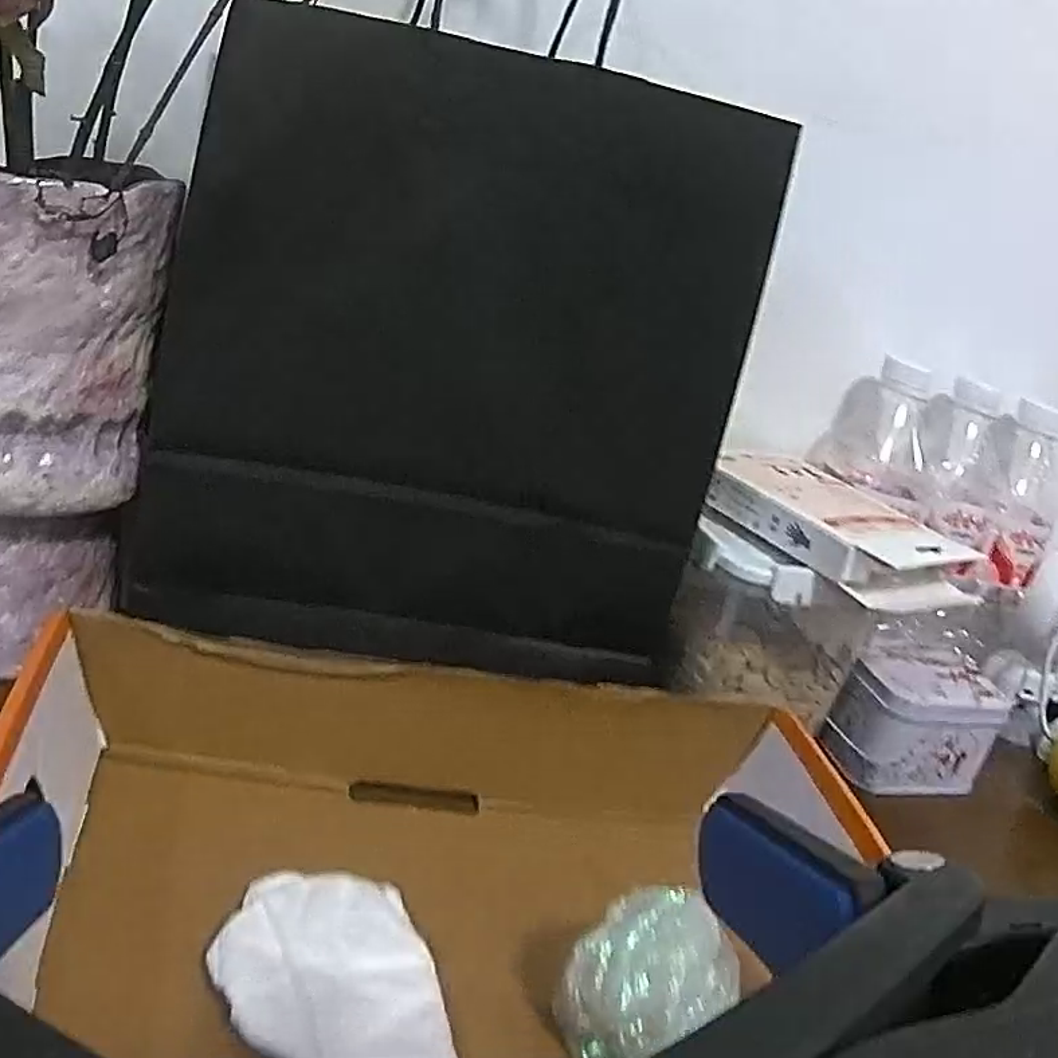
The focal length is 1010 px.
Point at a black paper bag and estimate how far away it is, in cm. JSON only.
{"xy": [467, 283], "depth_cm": 41.2}
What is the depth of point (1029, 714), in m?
0.600
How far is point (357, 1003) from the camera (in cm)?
31.1
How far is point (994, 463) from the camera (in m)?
0.574
